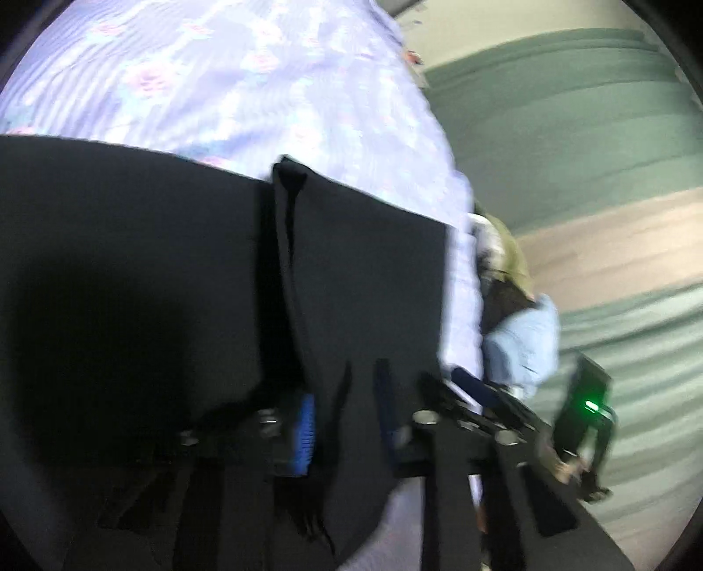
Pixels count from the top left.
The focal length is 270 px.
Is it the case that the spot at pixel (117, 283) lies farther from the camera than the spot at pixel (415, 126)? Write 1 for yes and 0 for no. 0
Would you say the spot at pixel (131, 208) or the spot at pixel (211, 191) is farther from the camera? The spot at pixel (211, 191)
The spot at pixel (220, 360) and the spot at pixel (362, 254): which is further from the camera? The spot at pixel (362, 254)
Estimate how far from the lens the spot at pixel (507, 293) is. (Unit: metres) About 0.514m
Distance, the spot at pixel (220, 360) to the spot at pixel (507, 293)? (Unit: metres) About 0.578m
